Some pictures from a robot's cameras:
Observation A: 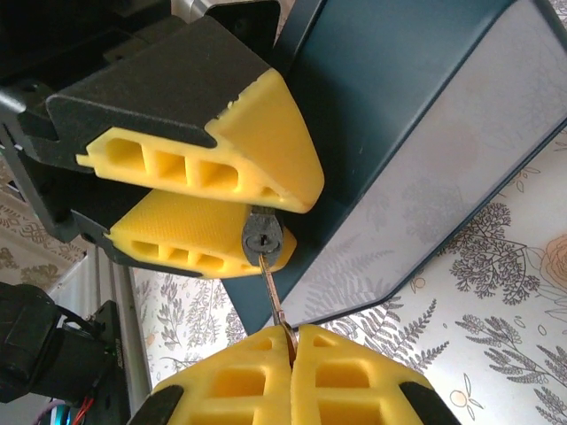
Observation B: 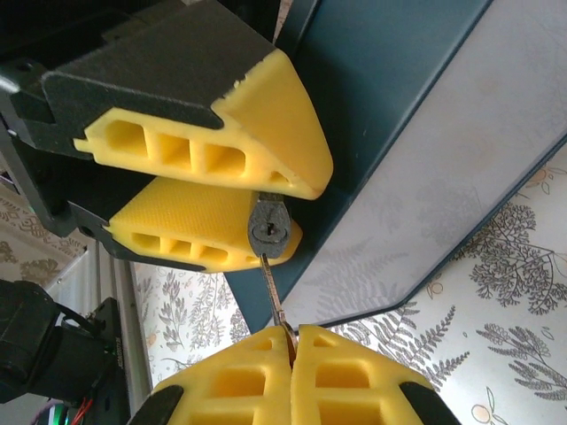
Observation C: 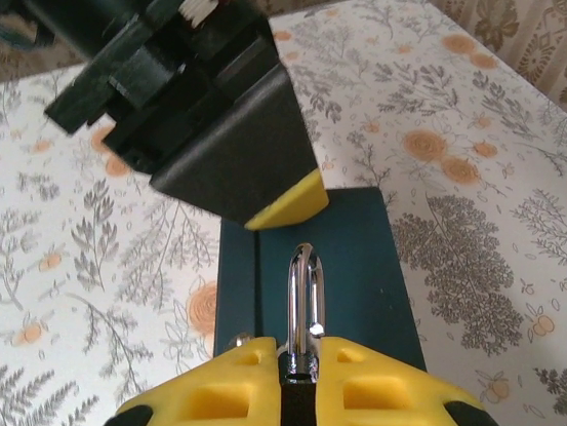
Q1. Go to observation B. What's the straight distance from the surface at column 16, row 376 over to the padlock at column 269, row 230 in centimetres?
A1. roughly 32 centimeters

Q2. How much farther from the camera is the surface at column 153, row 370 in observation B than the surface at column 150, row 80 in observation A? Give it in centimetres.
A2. 25 centimeters

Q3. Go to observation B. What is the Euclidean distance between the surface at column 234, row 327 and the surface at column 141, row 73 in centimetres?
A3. roughly 27 centimeters

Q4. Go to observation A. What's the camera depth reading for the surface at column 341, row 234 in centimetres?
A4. roughly 13 centimeters

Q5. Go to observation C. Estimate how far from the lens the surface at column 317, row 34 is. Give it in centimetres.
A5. roughly 49 centimeters

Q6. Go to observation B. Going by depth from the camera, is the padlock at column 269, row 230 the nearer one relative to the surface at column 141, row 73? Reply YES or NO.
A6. NO

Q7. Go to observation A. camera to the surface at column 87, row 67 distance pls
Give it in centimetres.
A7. roughly 10 centimeters

